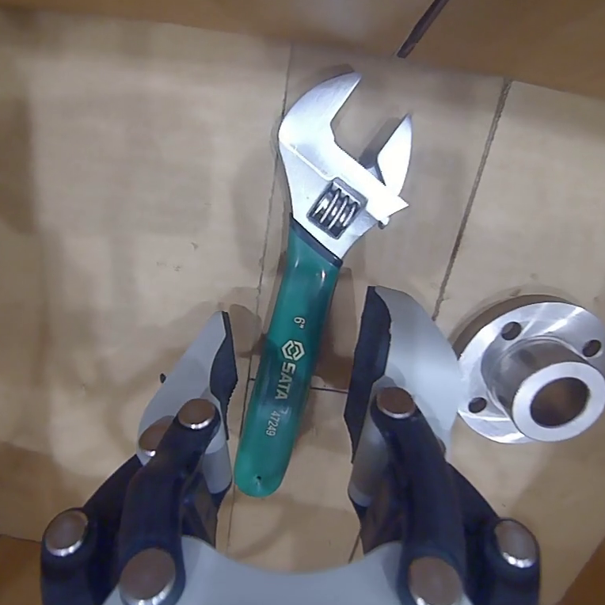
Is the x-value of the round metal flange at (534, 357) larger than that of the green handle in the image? yes
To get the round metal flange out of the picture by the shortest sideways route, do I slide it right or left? right
